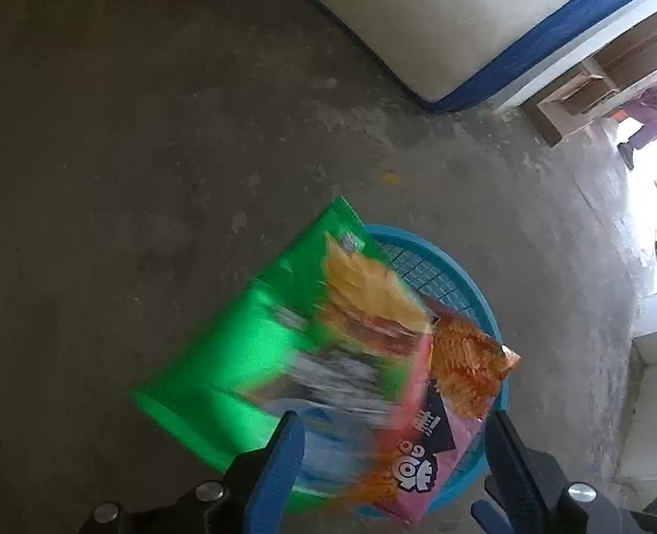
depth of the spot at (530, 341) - 0.644 m.
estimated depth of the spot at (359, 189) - 0.602 m.
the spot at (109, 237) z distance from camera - 0.412 m.
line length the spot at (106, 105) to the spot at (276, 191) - 0.328 m.
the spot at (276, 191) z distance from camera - 0.536 m.
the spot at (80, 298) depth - 0.370 m.
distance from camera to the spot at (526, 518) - 0.064 m.
